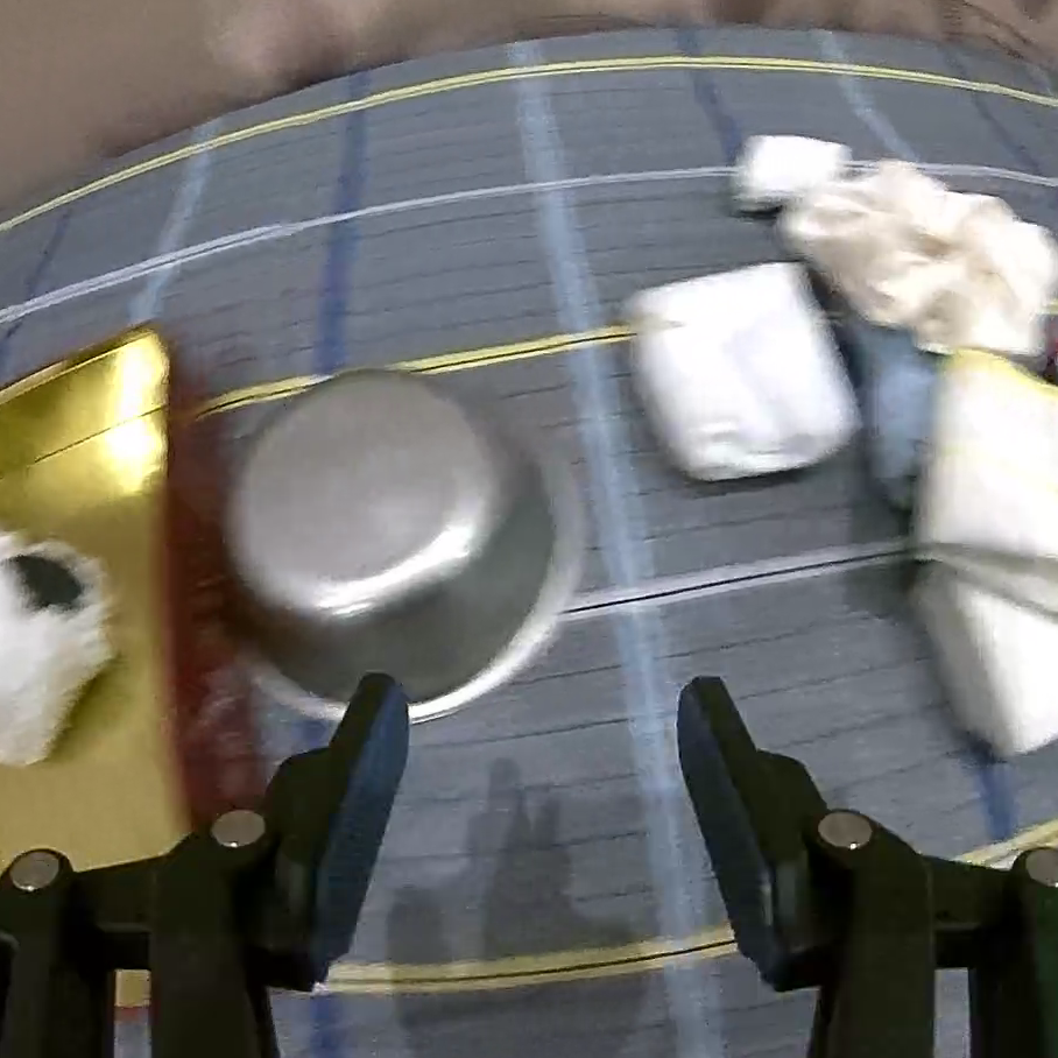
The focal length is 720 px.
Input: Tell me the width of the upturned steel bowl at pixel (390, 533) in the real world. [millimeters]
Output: around 114 mm
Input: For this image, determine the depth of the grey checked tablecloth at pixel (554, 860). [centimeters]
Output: around 18.4 cm
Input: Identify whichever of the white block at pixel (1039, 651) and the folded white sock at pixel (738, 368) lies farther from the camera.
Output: the folded white sock
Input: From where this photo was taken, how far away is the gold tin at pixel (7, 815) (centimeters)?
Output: around 19.2 cm
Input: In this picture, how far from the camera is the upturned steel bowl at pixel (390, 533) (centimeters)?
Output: around 19.8 cm
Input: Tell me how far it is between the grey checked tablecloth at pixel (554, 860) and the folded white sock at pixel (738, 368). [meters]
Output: around 0.168 m
